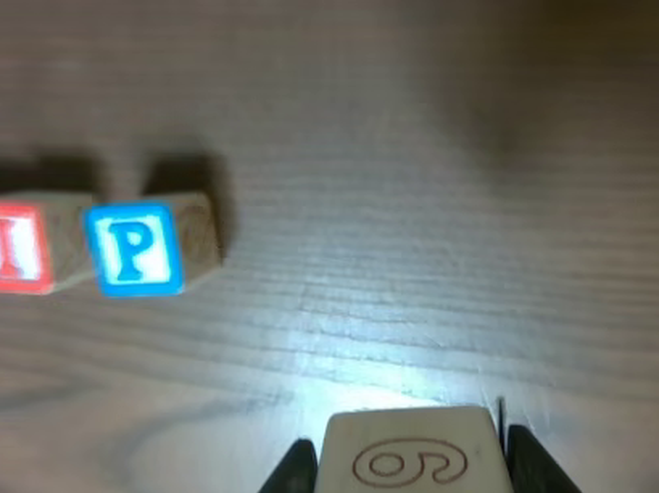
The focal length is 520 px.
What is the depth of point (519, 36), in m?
0.166
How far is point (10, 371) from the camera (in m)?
0.227
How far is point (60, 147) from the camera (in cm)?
19.5
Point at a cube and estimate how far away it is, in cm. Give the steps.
Location: (155, 252)
Edges: (146, 202), (161, 295)
Size in pixels = sqrt((161 - 146)^2 + (295 - 202)^2) = 94 px
Actual size: about 3.1 cm
Distance = focal length * actual size / size in pixels = 520 * 3.1 / 94 = 17.1 cm
